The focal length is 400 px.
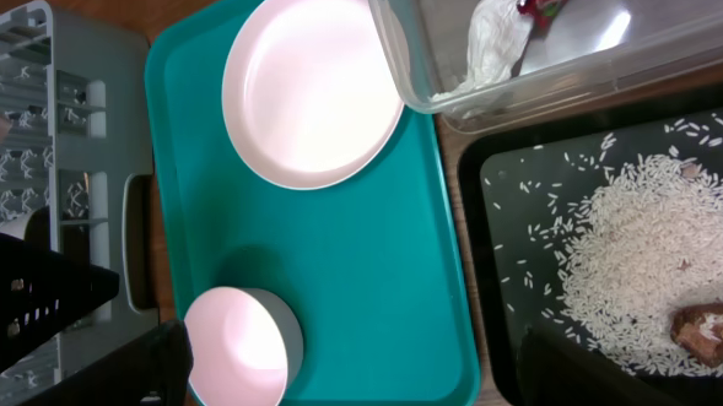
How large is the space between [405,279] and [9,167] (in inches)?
22.18

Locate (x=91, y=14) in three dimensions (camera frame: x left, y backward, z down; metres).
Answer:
(0.352, -0.502, -0.246)

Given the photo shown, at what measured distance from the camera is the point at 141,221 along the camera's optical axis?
453mm

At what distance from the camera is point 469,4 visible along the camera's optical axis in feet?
1.01

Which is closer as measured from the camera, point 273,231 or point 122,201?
point 273,231

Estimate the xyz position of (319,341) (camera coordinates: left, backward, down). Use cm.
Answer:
(3.8, -36.6, 12.7)

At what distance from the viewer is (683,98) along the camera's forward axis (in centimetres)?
25.6

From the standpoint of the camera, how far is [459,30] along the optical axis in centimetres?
31.0

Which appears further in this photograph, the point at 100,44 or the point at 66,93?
the point at 100,44

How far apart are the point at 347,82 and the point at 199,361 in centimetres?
29.2

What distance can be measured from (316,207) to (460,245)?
0.13 metres

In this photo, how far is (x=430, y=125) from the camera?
0.31 m

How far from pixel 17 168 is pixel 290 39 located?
444 millimetres

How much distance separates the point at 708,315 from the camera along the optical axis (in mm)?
242

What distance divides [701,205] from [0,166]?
0.77 meters

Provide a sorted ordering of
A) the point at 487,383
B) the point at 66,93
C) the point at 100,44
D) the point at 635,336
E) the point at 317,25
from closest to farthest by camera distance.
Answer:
the point at 635,336 → the point at 487,383 → the point at 317,25 → the point at 66,93 → the point at 100,44

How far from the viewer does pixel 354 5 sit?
33.9 centimetres

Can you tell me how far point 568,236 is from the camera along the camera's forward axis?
28.4cm

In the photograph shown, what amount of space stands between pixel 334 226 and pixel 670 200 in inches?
9.71

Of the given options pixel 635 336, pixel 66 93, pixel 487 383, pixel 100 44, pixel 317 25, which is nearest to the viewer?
pixel 635 336

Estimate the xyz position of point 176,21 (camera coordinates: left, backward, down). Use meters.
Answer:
(0.210, -0.440, -0.206)

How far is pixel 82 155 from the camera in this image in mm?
391

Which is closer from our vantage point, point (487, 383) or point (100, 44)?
point (487, 383)
